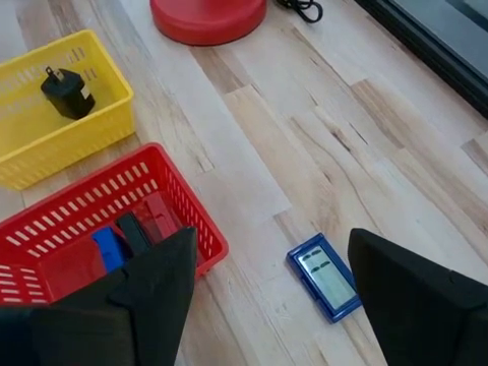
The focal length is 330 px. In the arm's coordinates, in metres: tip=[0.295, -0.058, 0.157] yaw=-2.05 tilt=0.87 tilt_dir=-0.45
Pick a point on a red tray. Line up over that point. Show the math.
Red tray: at (19, 253)
Going straight down, the gripper lands at: (263, 316)
Error right in the image ~ -0.191 m
Error up in the image ~ 0.043 m
Image right, in the arm's axes = (cos(yaw), sin(yaw)) = (cos(-2.05), sin(-2.05)) = (-0.461, -0.887)
Image up, in the arm's axes = (-sin(yaw), cos(yaw)) = (0.887, -0.461)
Move = error right * image right + error up * image up = -0.191 * (-0.461, -0.887) + 0.043 * (0.887, -0.461) = (0.126, 0.150) m
Target = tip + move = (0.295, -0.058) + (0.126, 0.150) = (0.421, 0.092) m
Length of the move = sqrt(0.126**2 + 0.150**2) = 0.196 m
Lined up before moving (within 0.02 m)? 0.196 >= 0.02, so no
